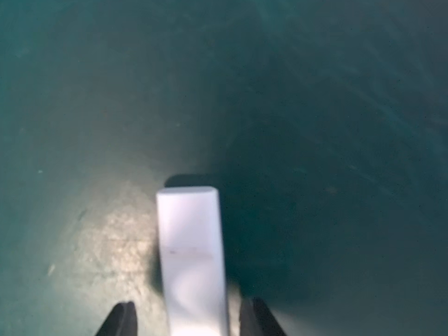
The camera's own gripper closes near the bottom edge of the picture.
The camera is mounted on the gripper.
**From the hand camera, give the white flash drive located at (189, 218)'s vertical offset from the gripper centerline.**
Relative to where the jaws point in the wrist view, the white flash drive is 3.0 cm up.

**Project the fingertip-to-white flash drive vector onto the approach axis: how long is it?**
The gripper's remaining advance to be level with the white flash drive is 1.2 cm.

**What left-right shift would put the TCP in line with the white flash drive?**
The lateral move that lines the hand up with the white flash drive is 0.2 cm to the right.

